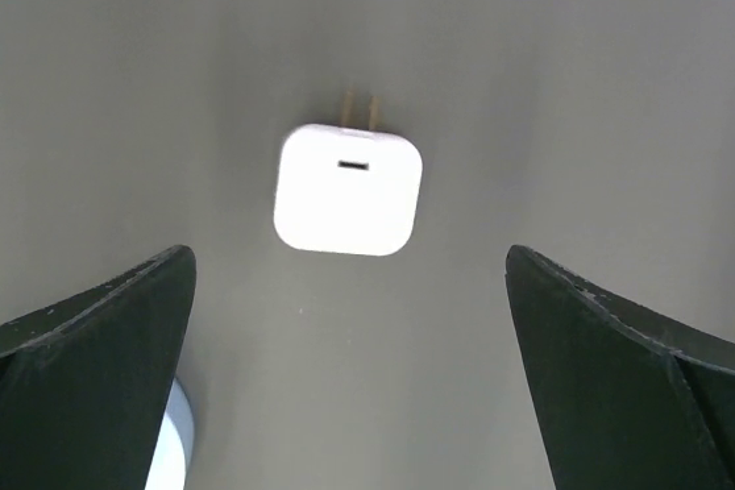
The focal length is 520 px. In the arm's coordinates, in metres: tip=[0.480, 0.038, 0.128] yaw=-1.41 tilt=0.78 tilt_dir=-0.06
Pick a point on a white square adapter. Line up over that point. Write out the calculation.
White square adapter: at (347, 190)
Where the gripper would land: (310, 205)
Gap right in the picture ~ 0.016 m
Gap up in the picture ~ 0.006 m
Picture right, in the arm's axes = (cos(yaw), sin(yaw)) = (cos(-1.41), sin(-1.41)) = (0.160, -0.987)
Picture up, in the arm's axes = (-sin(yaw), cos(yaw)) = (0.987, 0.160)
Move = gap right * picture right + gap up * picture up = 0.016 * (0.160, -0.987) + 0.006 * (0.987, 0.160) = (0.008, -0.015) m
Goal = tip + move = (0.480, 0.038) + (0.008, -0.015) = (0.488, 0.023) m
Length of the move = sqrt(0.008**2 + (-0.015)**2) = 0.017 m
Lined up already (within 0.02 m)? 0.017 < 0.02, so yes
